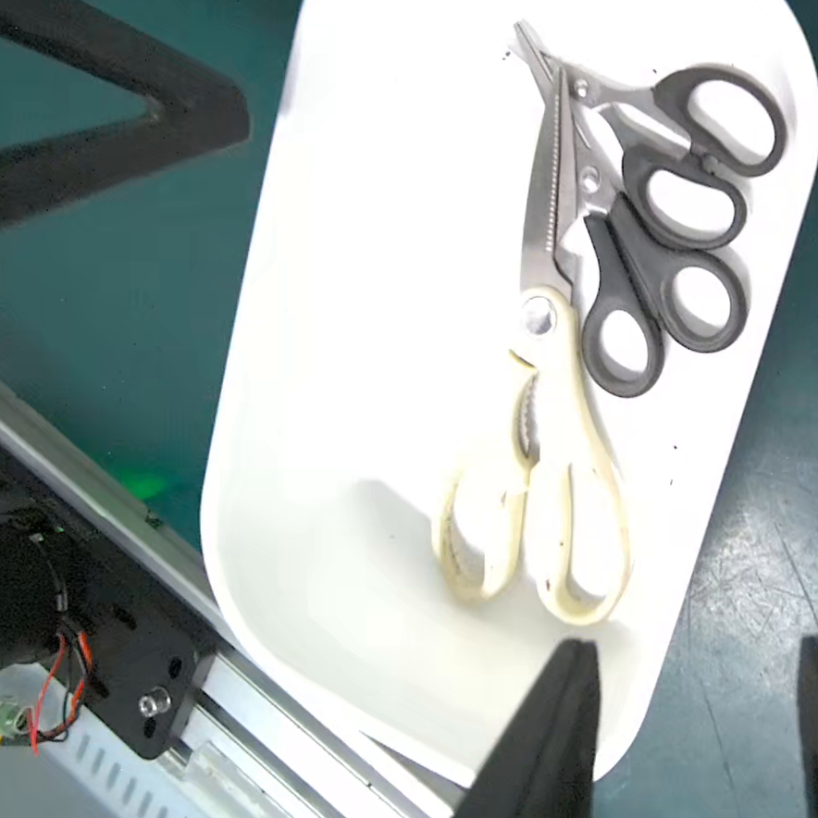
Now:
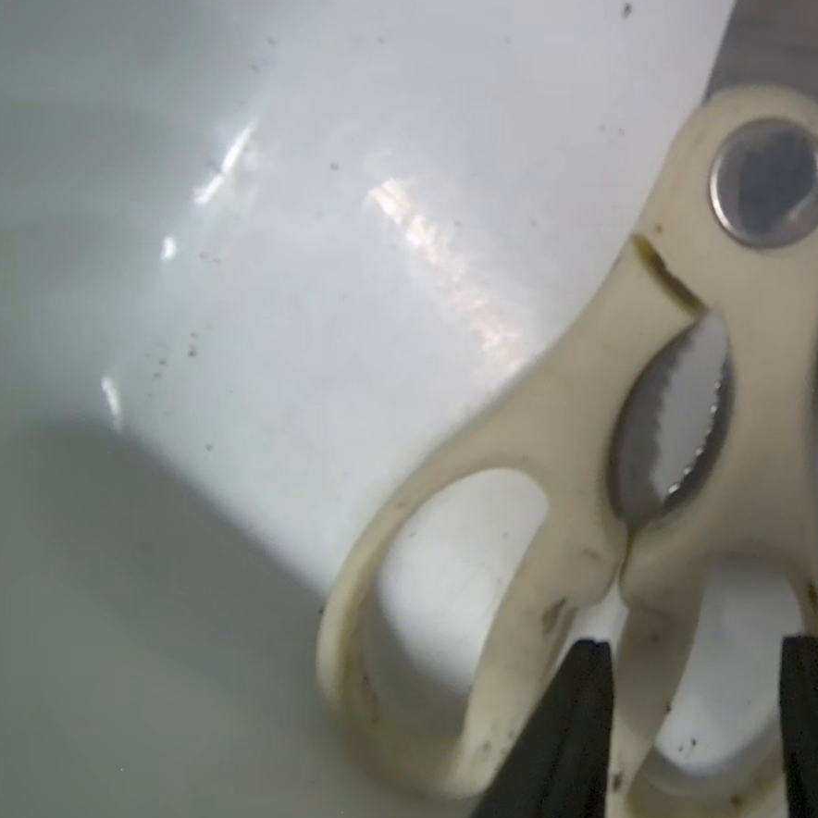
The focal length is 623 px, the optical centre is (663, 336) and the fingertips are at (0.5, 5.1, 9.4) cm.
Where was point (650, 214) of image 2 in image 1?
[510, 340]
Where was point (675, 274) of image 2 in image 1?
[523, 358]
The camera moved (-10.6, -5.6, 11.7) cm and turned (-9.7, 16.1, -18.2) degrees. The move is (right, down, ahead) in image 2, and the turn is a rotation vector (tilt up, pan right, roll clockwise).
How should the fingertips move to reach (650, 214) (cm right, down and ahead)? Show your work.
In image 1: (510, 340)
Lens distortion: small
Without the rotation = (510, 340) rotated by (9.7, -16.1, 18.2) degrees = (328, 143)
Parallax in x = 328 - 650 = -322 px
Pixels from centre = 328 - 663 = -335 px
Depth = (focal length × move right - pixels from centre × move ahead) / parallax = (623 × (-10.6) - (-335) × 11.7) / (-322) = (-6603.8 - (-3919.5)) / (-322) = -2684.3 / (-322) = 8.3 cm
Right of the camera = (x - centre x) × depth / focal length = (650 - 663) × 8.3 / 623 = -0.2 cm
Down from the camera = (y - centre y) × depth / focal length = (214 - 336) × 8.3 / 623 = -1.6 cm
Offset = (right, down, depth) - fingertips = (-0.2, -1.6, 8.3) - (0.5, 5.1, 9.4) = (-0.7, -6.7, -1.1) cm
Would closing now pinch that exact spot? no
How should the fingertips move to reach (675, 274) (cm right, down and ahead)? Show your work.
In image 1: (523, 358)
Lens distortion: small
Without the rotation = (523, 358) rotated by (9.7, -16.1, 18.2) degrees = (338, 168)
Parallax in x = 338 - 675 = -337 px
Pixels from centre = 338 - 663 = -325 px
Depth = (focal length × move right - pixels from centre × move ahead) / parallax = (623 × (-10.6) - (-325) × 11.7) / (-337) = (-6603.8 - (-3802.5)) / (-337) = -2801.3 / (-337) = 8.3 cm
Right of the camera = (x - centre x) × depth / focal length = (675 - 663) × 8.3 / 623 = 0.2 cm
Down from the camera = (y - centre y) × depth / focal length = (274 - 336) × 8.3 / 623 = -0.8 cm
Offset = (right, down, depth) - fingertips = (0.2, -0.8, 8.3) - (0.5, 5.1, 9.4) = (-0.3, -5.9, -1.1) cm
Would closing now pinch that exact spot? no
